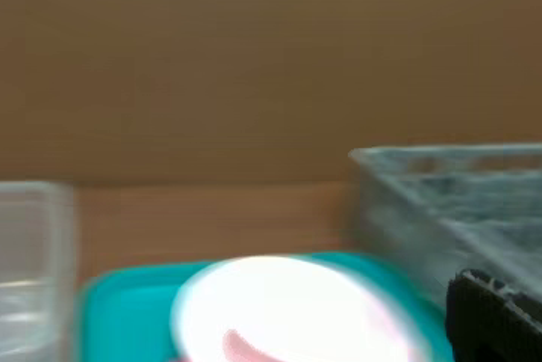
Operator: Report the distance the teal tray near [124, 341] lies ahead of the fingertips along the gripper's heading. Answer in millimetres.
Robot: 194mm
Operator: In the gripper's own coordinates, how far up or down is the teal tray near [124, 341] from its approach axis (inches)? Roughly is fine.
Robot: down 10in
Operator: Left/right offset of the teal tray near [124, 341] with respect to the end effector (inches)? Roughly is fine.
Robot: left 3in
